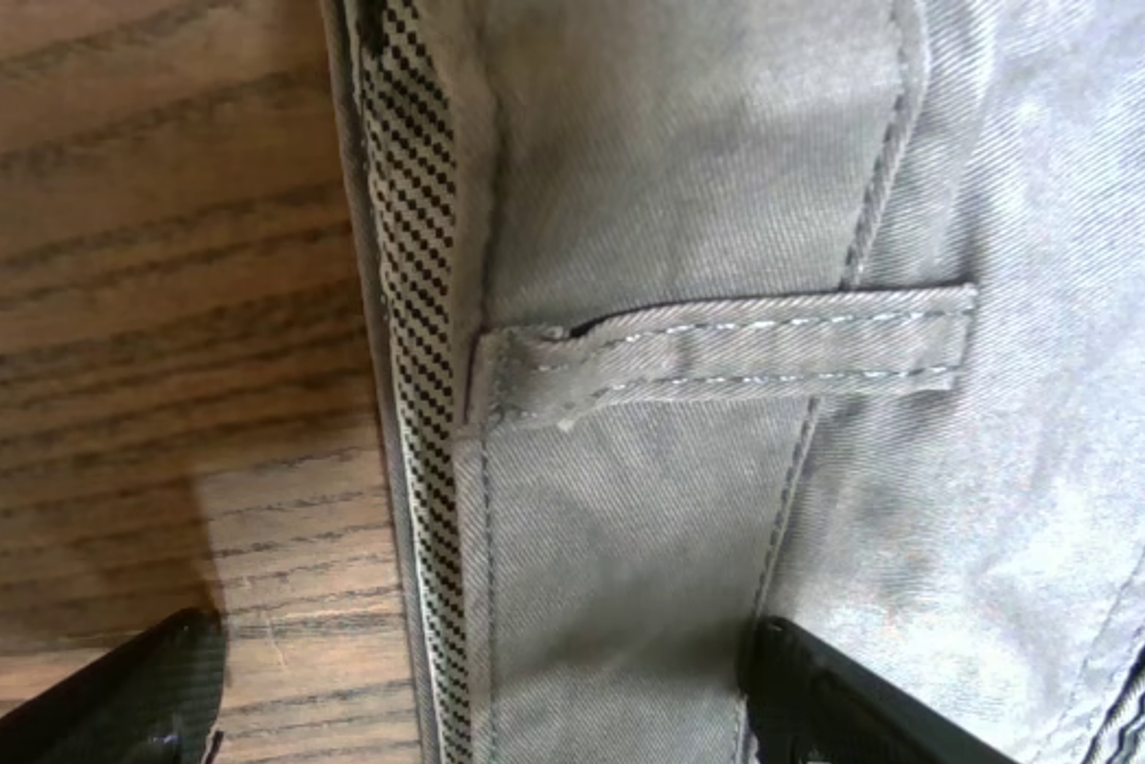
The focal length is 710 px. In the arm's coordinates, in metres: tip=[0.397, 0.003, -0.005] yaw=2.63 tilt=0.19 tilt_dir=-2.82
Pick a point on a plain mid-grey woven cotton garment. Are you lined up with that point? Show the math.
Plain mid-grey woven cotton garment: pixel (773, 233)
Going straight down, the gripper lands at: (480, 627)
Offset right in the picture: about 0.032 m
Offset up in the picture: about 0.055 m
Picture right, in the arm's axes = (cos(yaw), sin(yaw)) = (cos(2.63), sin(2.63)) = (-0.872, 0.490)
Picture up, in the arm's axes = (-sin(yaw), cos(yaw)) = (-0.490, -0.872)
Move = offset right * picture right + offset up * picture up = 0.032 * (-0.872, 0.490) + 0.055 * (-0.490, -0.872) = (-0.055, -0.032) m
Target = tip + move = (0.397, 0.003) + (-0.055, -0.032) = (0.342, -0.029) m
Distance to move = sqrt((-0.055)^2 + (-0.032)^2) = 0.064 m
Lined up (within 0.02 m)? 0.064 >= 0.02, so no
